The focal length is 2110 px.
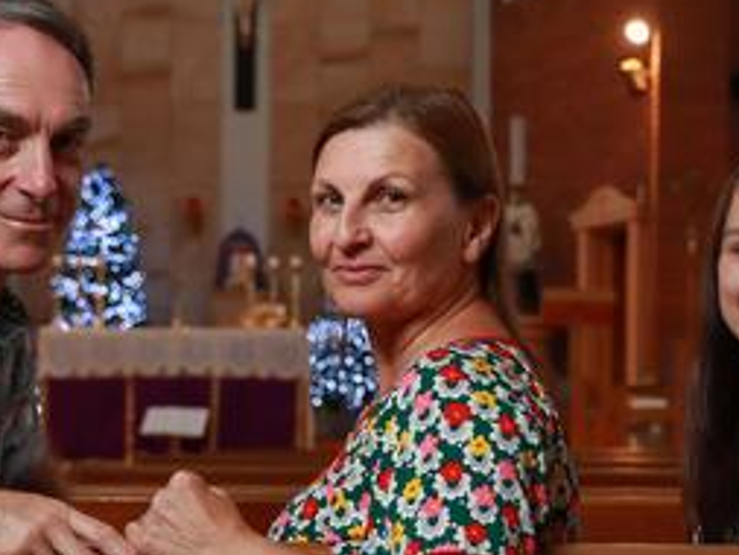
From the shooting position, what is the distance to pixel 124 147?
17.1 m

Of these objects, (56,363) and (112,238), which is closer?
(56,363)

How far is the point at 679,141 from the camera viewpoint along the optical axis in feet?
43.9

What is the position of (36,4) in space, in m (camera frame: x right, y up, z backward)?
(-0.32, 0.27, -2.08)

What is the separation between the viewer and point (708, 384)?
2.45 m

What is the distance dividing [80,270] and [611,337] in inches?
151

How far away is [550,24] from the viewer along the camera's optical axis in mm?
15524

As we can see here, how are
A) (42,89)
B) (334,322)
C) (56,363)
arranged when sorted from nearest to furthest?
(42,89), (56,363), (334,322)

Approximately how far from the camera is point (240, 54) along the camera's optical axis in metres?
17.1

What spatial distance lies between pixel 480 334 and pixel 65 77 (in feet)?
1.58

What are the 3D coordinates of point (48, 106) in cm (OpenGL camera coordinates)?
(-31, 17, -207)

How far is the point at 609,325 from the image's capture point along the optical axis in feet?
40.7

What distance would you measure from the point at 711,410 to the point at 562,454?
62cm

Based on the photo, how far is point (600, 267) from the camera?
47.3 ft

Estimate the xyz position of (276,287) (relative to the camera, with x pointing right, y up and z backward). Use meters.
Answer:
(-0.71, -0.08, -16.14)

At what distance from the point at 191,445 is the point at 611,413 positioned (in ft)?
8.06

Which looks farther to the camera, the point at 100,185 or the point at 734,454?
the point at 100,185

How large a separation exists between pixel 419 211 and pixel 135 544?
0.42m

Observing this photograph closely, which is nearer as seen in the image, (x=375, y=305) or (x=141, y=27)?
(x=375, y=305)

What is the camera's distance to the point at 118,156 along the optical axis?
56.3 feet

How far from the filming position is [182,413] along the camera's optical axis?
10.7 metres

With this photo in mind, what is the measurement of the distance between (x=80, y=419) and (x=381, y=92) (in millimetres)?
9574

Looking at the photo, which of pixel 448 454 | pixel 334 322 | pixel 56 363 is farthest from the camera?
pixel 334 322
